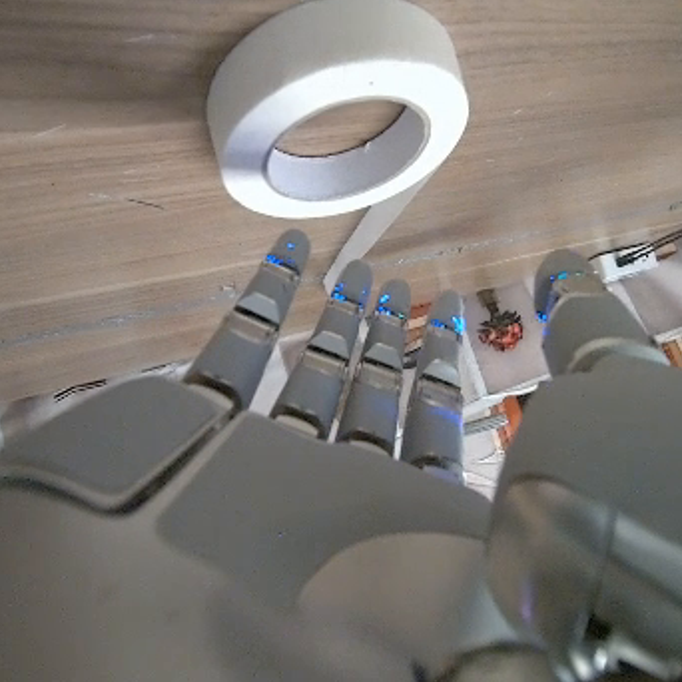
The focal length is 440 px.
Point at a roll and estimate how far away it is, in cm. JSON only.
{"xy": [340, 98], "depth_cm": 16.6}
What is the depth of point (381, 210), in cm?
33.9
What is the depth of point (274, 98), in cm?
15.7
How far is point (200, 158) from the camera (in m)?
0.22
